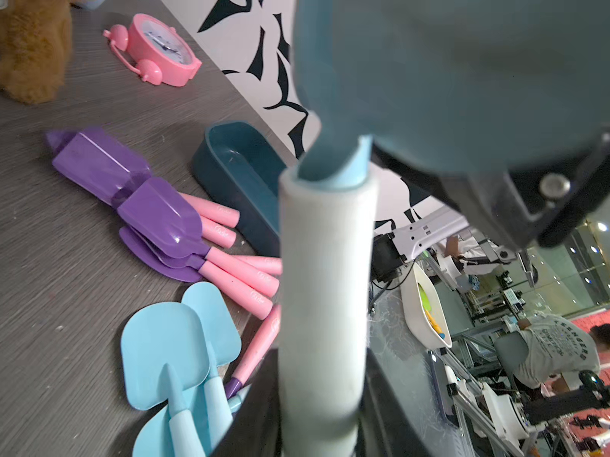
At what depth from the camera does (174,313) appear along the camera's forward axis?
0.914 feet

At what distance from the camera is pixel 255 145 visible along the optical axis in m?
0.509

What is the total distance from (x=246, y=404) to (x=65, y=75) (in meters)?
0.442

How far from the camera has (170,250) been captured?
0.293 metres

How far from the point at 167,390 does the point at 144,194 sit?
187mm

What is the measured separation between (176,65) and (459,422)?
1.012 meters

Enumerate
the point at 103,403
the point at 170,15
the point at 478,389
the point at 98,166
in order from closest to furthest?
the point at 103,403, the point at 98,166, the point at 170,15, the point at 478,389

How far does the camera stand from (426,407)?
59.6cm

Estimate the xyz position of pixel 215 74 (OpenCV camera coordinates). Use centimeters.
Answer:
(-21.5, -34.9, 61.5)

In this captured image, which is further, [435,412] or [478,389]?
[478,389]

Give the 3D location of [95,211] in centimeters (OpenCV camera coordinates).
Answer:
(-21.9, -1.7, 27.5)

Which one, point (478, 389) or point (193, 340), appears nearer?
point (193, 340)

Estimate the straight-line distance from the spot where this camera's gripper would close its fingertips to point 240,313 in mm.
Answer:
274

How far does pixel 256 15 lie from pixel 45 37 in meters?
0.522

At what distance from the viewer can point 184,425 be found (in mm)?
221

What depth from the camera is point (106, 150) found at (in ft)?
0.936

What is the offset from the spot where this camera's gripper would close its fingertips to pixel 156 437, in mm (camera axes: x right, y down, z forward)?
(-122, 110, 119)

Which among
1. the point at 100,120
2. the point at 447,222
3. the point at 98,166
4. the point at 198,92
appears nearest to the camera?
the point at 98,166

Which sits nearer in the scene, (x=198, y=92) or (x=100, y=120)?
(x=100, y=120)

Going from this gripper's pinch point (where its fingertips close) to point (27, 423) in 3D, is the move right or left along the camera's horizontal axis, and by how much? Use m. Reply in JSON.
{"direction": "left", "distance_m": 0.191}

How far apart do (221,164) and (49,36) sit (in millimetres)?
201

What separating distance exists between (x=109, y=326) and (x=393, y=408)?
26.7 cm

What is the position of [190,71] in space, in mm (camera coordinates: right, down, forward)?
(-213, -276, 478)

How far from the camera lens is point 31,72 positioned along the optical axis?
0.263 metres

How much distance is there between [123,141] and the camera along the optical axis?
340 millimetres

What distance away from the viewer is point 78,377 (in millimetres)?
211

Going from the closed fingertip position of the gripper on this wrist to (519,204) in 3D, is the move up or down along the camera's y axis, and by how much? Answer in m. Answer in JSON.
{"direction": "up", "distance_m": 0.054}
